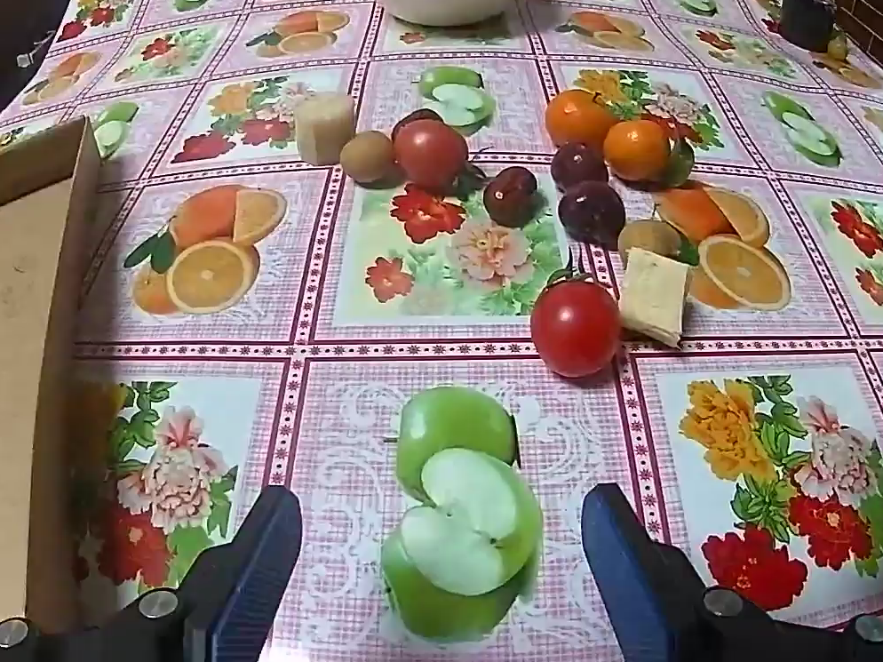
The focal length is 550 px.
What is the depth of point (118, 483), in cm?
17.1
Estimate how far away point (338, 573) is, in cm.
15.5
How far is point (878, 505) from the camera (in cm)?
15.1
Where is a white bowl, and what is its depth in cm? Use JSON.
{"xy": [425, 3], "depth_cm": 33.4}
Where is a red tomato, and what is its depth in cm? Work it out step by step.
Pixel: (573, 316)
Endpoints: (568, 279), (582, 377)
Size in pixels = √((582 - 568)² + (377 - 279)²) = 99 px
Actual size ≈ 3.3 cm
Depth = focal length · actual size / size in pixels = 550 · 3.3 / 99 = 18.3 cm
